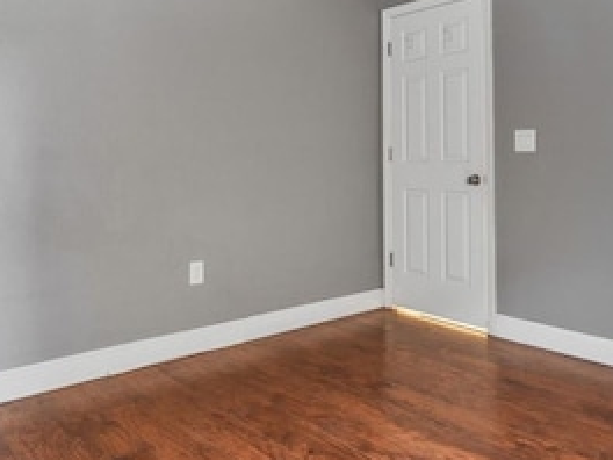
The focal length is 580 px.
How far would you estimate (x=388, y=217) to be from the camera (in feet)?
13.1

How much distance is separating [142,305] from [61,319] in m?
0.39

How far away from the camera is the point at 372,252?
13.1 feet

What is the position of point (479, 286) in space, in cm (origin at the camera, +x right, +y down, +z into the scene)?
(103, 31, 348)

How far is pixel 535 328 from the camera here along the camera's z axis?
3.25 m

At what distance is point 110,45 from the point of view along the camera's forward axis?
2787mm

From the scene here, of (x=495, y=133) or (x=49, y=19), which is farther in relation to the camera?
(x=495, y=133)

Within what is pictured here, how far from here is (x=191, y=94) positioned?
10.1 feet

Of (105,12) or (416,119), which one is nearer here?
(105,12)

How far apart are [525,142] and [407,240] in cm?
107

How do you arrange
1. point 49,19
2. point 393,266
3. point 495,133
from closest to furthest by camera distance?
point 49,19, point 495,133, point 393,266

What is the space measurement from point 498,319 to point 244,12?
229cm

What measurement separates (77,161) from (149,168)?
1.18 ft

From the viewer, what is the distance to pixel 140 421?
8.12 feet

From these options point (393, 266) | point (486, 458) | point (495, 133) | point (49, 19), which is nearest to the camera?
point (486, 458)

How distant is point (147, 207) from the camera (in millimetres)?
3000

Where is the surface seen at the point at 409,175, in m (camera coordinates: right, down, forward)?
(0.69, -0.39, 3.84)

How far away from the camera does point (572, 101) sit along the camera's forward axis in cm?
294

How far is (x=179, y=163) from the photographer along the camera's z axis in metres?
3.09

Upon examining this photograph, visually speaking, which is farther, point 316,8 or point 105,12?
point 316,8

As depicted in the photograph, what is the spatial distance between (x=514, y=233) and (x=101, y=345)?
2.25 metres

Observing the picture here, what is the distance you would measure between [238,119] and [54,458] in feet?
6.09

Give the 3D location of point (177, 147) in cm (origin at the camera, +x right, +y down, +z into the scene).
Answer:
(-68, -46, 307)
